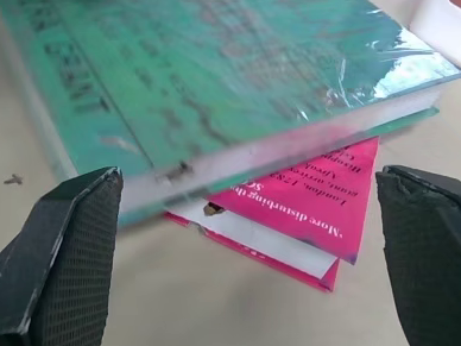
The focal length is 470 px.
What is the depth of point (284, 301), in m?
0.216
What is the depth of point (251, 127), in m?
0.212
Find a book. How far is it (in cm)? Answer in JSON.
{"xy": [295, 219], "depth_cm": 22.1}
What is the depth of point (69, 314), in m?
0.068
